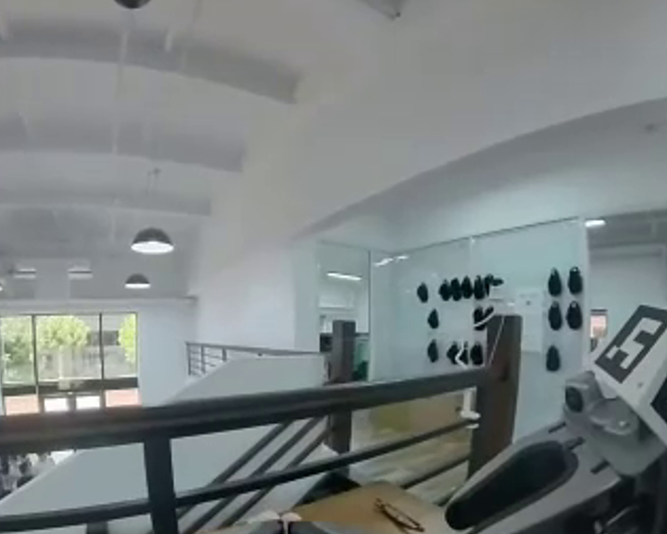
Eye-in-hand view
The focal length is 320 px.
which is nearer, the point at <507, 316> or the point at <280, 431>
point at <507, 316>

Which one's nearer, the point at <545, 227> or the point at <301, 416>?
point at <301, 416>

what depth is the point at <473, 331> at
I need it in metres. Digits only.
3.78

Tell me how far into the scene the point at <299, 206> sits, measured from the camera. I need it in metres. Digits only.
3.44

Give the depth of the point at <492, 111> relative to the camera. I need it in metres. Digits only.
1.80

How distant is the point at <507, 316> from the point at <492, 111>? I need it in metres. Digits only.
1.14

